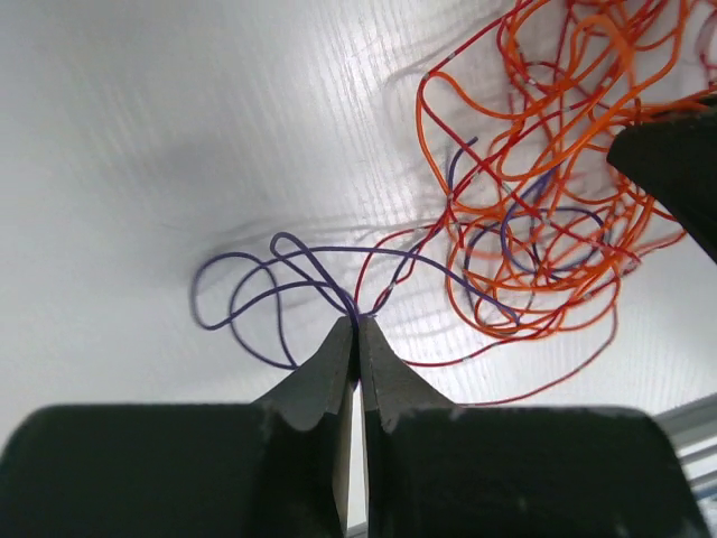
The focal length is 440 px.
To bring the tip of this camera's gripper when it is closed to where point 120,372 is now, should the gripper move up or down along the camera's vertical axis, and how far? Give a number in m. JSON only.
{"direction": "down", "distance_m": 0.024}

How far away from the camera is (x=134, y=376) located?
7.97 inches

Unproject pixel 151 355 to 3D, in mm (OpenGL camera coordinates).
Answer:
(-87, -33, -199)

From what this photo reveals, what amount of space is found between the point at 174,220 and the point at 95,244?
0.032 metres

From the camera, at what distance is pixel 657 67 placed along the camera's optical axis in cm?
17.2

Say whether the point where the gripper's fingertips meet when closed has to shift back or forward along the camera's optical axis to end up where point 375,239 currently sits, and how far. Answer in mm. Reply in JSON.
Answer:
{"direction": "forward", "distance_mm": 40}

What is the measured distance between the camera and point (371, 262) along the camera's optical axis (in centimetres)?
19.4

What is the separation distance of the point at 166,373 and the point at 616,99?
0.230 m

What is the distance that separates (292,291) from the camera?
19.5 centimetres

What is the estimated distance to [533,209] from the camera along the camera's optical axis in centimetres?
19.2

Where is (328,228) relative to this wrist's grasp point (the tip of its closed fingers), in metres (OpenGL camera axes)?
(-0.005, 0.040, -0.035)

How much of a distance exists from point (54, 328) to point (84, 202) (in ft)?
0.194

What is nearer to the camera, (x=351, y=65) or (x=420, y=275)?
(x=351, y=65)

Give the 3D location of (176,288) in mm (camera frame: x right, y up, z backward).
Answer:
(-71, -2, -187)

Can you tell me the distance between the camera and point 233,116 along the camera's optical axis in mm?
160

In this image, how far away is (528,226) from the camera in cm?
19.6

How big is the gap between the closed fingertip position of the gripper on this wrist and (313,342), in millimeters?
62

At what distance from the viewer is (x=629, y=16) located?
161mm

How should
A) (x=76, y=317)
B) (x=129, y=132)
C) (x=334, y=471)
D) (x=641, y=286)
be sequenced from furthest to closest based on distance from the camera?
(x=641, y=286) > (x=76, y=317) > (x=129, y=132) > (x=334, y=471)

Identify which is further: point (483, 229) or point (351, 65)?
point (483, 229)

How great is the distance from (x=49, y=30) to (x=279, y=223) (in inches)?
3.81

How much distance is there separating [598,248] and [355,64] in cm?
14.2

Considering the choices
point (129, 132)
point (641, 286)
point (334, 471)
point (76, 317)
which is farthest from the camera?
point (641, 286)

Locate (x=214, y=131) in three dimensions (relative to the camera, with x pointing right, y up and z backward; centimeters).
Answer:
(-4.8, 5.6, -16.2)

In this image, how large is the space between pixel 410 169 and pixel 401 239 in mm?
30

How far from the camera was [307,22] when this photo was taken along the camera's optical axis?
0.150m

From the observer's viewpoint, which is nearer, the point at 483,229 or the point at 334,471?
the point at 334,471
